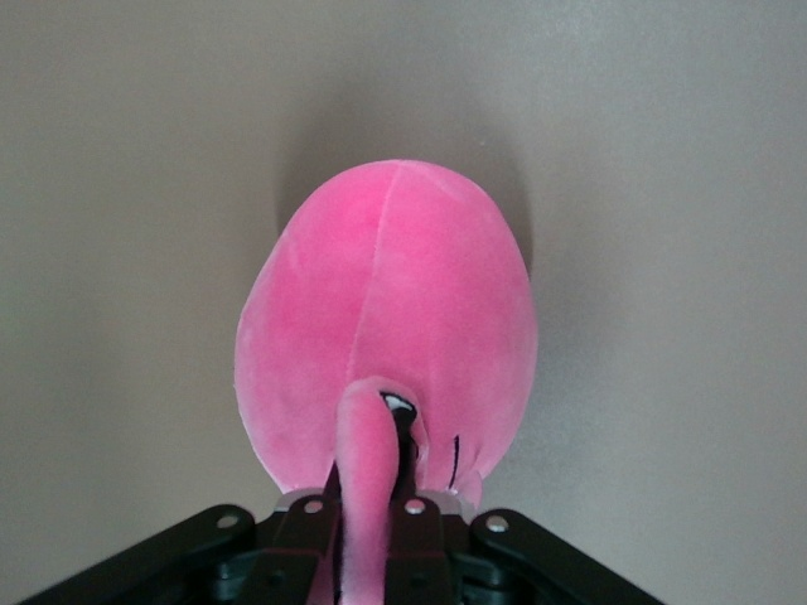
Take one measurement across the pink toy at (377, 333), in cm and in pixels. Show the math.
Real size: about 14.2 cm
Edge pixels: (302, 204), (478, 504)
Size in the image = sqrt((478 - 302)^2 + (504 - 204)^2) = 348 px
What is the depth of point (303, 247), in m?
0.194
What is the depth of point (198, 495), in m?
0.410
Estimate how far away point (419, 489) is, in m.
0.139
